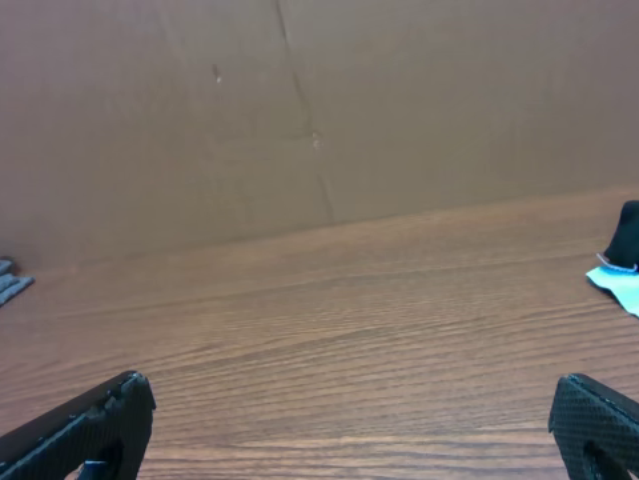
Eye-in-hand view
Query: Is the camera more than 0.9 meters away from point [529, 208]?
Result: No
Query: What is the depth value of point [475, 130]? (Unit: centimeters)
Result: Roughly 55.0 centimeters
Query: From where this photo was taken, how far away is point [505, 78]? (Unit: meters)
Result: Roughly 0.516 meters
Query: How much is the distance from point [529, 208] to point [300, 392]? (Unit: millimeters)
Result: Roughly 388 millimeters
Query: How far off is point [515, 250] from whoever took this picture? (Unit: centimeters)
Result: Roughly 47.0 centimeters
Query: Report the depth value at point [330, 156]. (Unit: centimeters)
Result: Roughly 59.6 centimeters
